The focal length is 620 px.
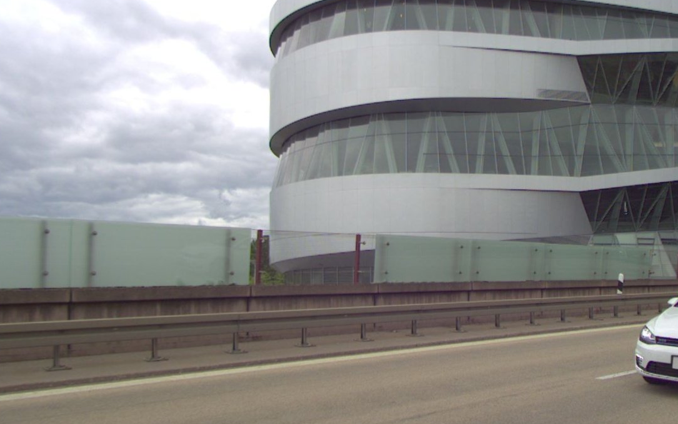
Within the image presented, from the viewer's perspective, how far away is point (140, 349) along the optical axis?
10196mm

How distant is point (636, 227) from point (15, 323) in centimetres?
7027

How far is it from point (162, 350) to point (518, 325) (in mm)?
8109

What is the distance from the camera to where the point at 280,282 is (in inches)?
467

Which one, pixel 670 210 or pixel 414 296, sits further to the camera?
pixel 670 210

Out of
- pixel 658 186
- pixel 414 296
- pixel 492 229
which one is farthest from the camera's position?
pixel 658 186

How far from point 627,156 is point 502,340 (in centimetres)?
6158

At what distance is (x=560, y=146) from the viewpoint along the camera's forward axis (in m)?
64.8

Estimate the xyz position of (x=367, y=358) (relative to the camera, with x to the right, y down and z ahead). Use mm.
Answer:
(458, 2235, 9746)

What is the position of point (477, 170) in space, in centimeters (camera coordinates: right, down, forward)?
(1421, -408, 6283)

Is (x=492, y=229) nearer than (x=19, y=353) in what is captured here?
No

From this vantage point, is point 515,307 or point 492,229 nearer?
point 515,307

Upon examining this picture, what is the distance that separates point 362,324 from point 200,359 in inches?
181

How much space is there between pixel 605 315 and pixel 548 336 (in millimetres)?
5204

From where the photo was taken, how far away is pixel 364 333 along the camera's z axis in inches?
494

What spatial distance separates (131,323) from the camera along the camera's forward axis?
8838 mm

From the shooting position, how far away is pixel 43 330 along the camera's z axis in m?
8.22

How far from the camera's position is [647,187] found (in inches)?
2631

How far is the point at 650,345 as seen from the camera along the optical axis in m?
7.20

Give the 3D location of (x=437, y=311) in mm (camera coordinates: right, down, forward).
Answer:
(1990, 1923, 12337)

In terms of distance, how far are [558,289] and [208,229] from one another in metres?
10.6

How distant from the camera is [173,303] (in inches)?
416

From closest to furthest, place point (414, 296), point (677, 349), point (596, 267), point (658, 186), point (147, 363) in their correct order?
1. point (677, 349)
2. point (147, 363)
3. point (414, 296)
4. point (596, 267)
5. point (658, 186)
